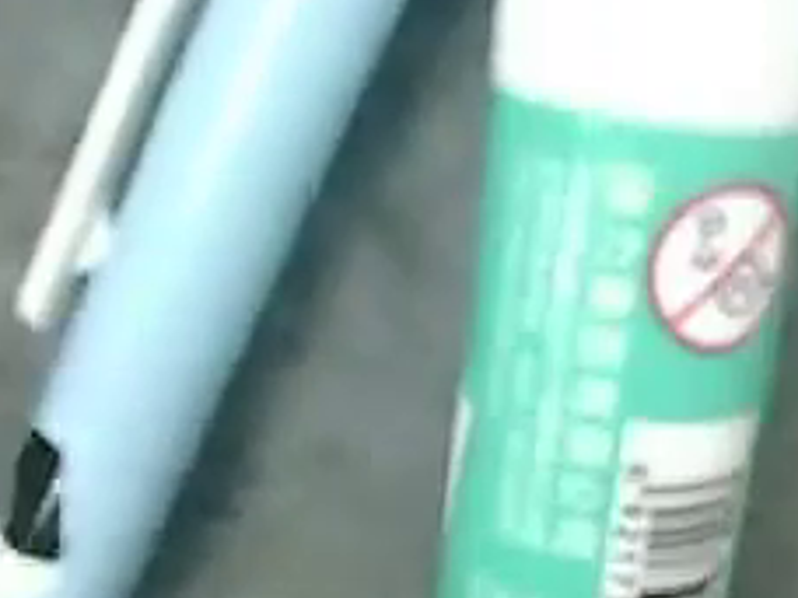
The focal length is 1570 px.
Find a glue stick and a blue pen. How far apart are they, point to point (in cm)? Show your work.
Glue stick: pixel (642, 340), depth: about 9.4 cm
Blue pen: pixel (187, 236), depth: about 10.1 cm
Offset in the image plane: about 3.0 cm
Depth offset = 10.1 - 9.4 = 0.7 cm
Total distance = sqrt(offset in the image plane^2 + depth offset^2) = sqrt(3.0^2 + 0.7^2) = 3.1 cm
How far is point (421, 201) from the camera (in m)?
0.110
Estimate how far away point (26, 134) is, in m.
0.106
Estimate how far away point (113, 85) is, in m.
0.104
